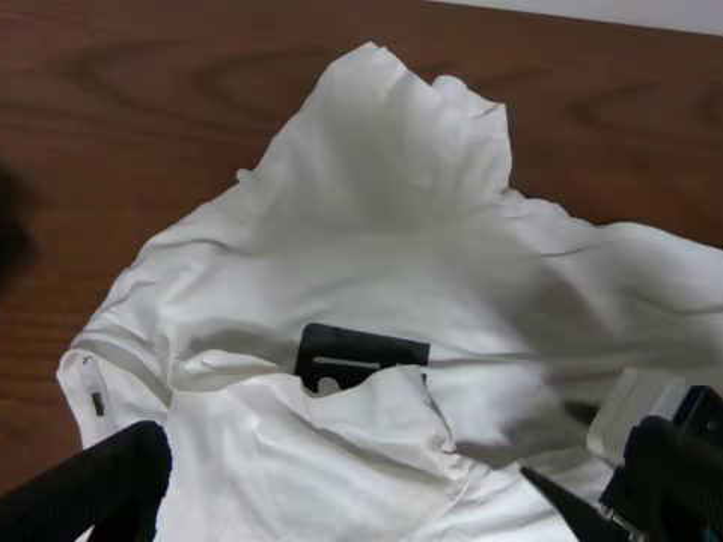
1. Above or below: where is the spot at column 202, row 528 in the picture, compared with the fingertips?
below
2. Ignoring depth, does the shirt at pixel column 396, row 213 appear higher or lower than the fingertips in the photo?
higher
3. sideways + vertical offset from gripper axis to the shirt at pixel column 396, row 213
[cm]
left: 0.2, down: 4.6
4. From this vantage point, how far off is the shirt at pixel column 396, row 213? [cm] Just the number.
35.5
